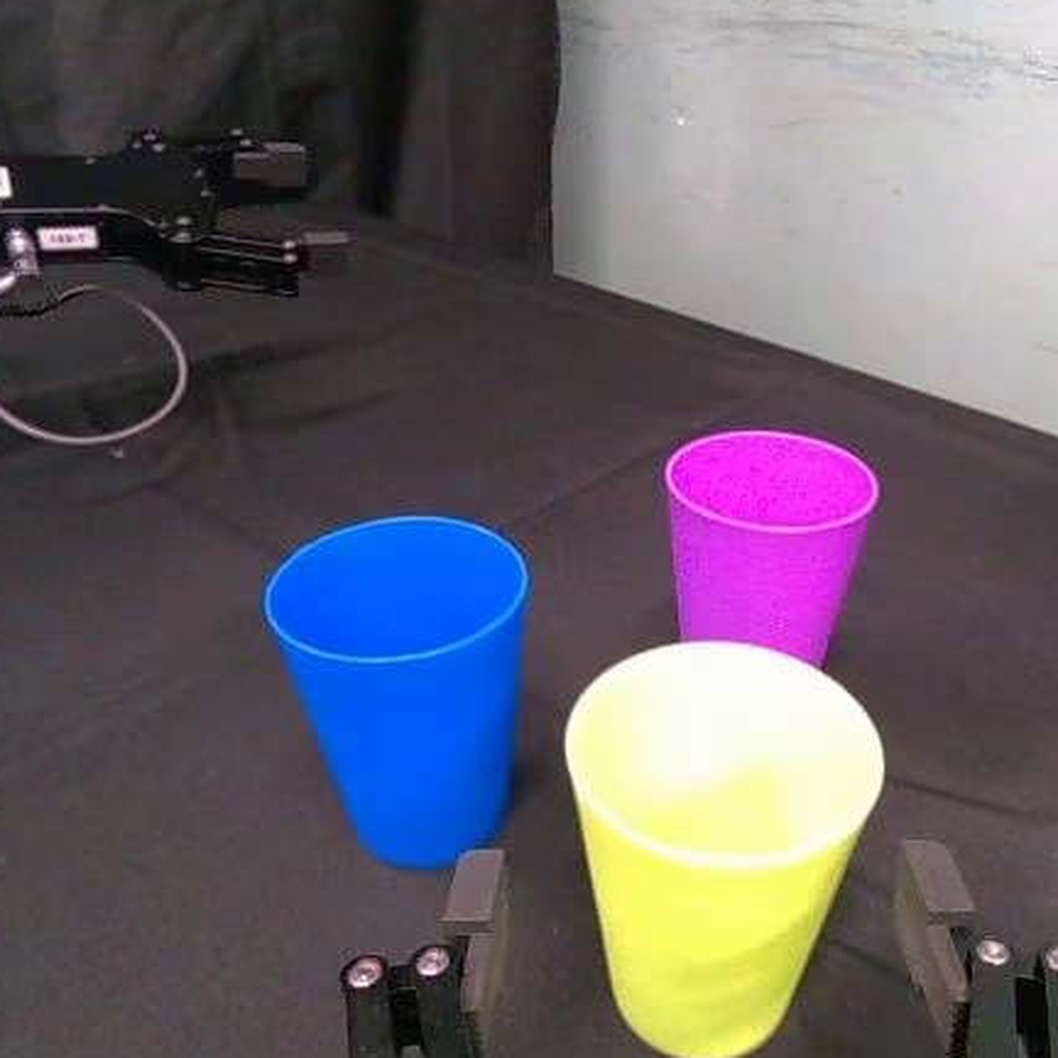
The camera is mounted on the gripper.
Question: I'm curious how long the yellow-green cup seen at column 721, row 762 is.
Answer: around 9.1 cm

